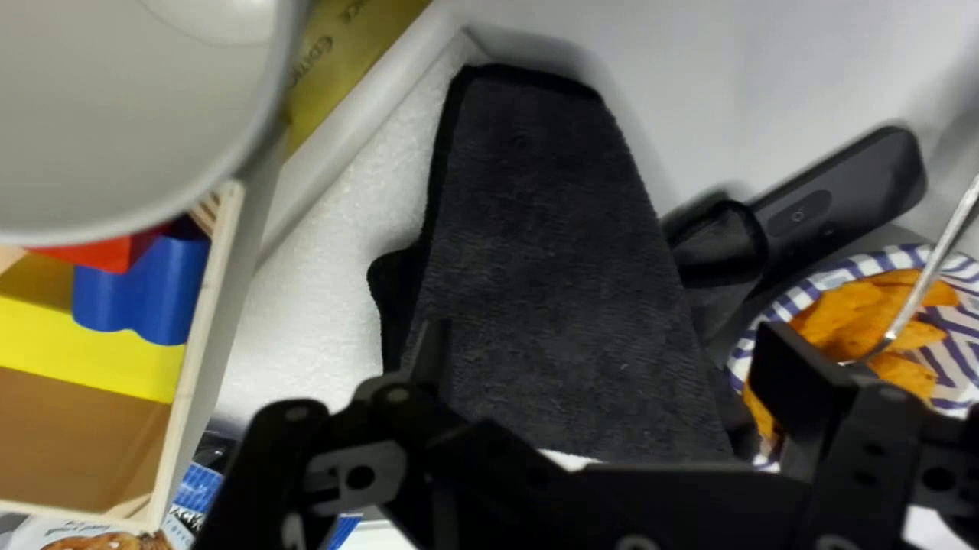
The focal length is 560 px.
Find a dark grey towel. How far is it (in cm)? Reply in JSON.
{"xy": [538, 262], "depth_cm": 22.2}
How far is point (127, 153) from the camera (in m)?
0.084
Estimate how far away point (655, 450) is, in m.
0.239
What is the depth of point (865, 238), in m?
0.276
